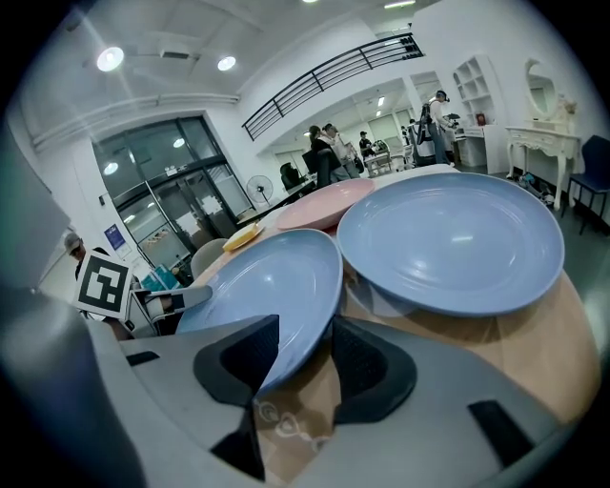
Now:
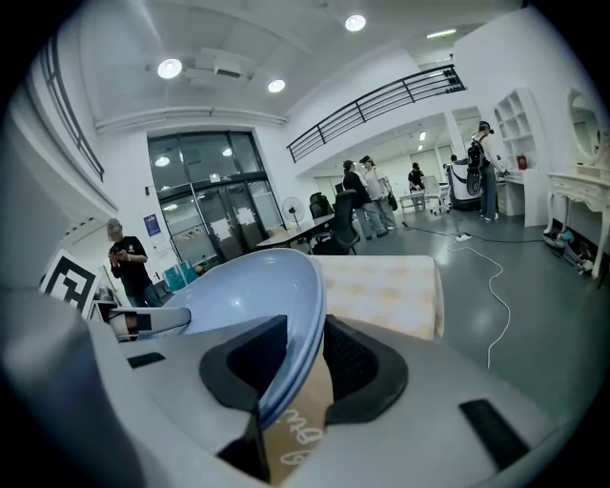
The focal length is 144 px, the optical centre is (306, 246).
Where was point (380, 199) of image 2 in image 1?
[347, 163]
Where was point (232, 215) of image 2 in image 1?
[196, 207]
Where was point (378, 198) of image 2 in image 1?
[346, 163]
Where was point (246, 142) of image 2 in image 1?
[198, 127]
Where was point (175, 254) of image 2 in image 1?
[146, 261]
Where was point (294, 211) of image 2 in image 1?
[261, 189]
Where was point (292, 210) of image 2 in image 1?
[259, 188]
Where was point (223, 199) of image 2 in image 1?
[184, 192]
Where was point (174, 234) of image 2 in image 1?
[140, 241]
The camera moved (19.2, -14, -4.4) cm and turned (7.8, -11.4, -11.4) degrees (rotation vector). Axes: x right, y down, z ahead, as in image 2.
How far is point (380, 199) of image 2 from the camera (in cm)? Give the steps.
In image 1: (347, 163)
Lens distortion: too large to triangulate
Depth by eye: about 256.0 cm
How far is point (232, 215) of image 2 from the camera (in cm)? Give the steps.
In image 1: (196, 207)
Lens distortion: too large to triangulate
Depth by eye: about 390.8 cm
